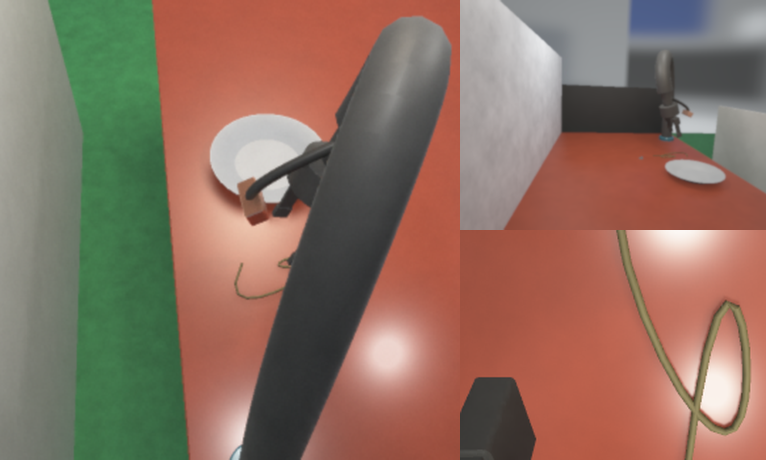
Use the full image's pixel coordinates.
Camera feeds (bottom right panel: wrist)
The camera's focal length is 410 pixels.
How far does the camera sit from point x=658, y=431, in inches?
8.5 in
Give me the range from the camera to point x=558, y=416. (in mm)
222 mm
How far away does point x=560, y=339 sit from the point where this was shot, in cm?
20.6 cm
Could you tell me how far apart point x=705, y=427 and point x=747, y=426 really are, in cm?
2.2 cm
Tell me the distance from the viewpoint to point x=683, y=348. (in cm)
19.8 cm
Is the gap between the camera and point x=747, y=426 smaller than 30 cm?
yes
